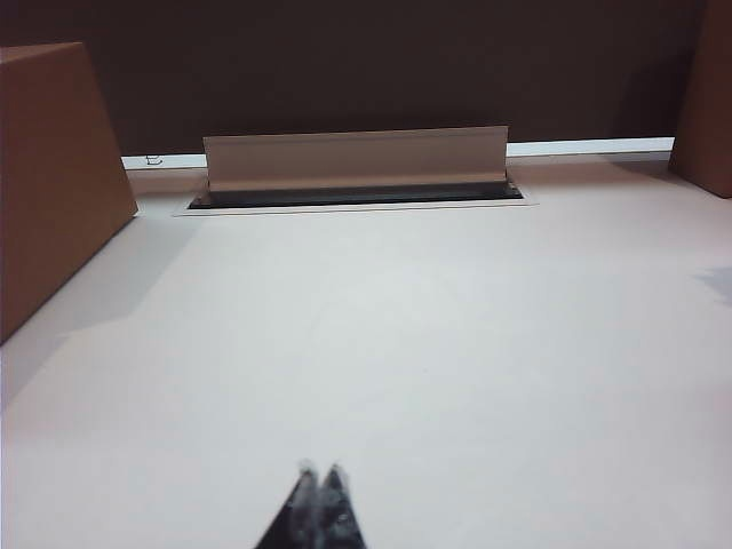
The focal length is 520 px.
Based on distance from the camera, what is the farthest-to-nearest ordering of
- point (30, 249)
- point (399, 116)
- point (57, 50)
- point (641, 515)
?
point (399, 116), point (57, 50), point (30, 249), point (641, 515)

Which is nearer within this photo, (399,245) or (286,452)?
(286,452)

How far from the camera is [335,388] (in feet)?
1.06

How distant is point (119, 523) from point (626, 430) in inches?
10.43

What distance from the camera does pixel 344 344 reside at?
1.184 ft

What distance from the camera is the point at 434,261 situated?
0.46 metres

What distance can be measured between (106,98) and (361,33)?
325 millimetres

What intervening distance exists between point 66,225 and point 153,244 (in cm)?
7.9

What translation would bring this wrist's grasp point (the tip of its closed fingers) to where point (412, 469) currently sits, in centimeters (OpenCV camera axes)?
(2.9, 6.5, 17.4)

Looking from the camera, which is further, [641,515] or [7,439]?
[7,439]

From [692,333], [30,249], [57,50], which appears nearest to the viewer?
[692,333]

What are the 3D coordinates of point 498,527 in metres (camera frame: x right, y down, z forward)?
(0.058, 0.118, 0.241)

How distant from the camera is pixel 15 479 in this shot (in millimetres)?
272

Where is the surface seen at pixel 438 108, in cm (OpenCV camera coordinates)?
(8.2, -20.5, 64.9)

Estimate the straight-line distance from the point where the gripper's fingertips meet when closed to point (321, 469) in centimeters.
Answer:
18.8

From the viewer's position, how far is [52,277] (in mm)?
427

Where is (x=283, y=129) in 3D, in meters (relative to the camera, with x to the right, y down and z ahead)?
(-0.114, -0.183, 0.665)

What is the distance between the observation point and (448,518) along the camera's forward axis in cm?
24.6

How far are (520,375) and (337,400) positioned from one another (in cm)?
11.6

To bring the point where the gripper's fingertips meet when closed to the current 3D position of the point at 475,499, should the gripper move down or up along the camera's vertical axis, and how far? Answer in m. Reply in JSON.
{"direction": "down", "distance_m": 0.073}

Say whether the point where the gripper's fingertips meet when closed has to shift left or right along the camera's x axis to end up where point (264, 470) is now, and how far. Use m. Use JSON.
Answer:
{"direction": "left", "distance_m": 0.047}

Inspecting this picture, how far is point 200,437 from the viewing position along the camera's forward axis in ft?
0.96

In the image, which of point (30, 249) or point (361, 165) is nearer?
point (30, 249)

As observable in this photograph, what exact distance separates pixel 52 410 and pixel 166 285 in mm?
145

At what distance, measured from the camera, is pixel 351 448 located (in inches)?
11.13

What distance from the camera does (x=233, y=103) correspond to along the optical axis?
0.65 meters

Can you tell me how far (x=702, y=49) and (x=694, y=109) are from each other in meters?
0.06
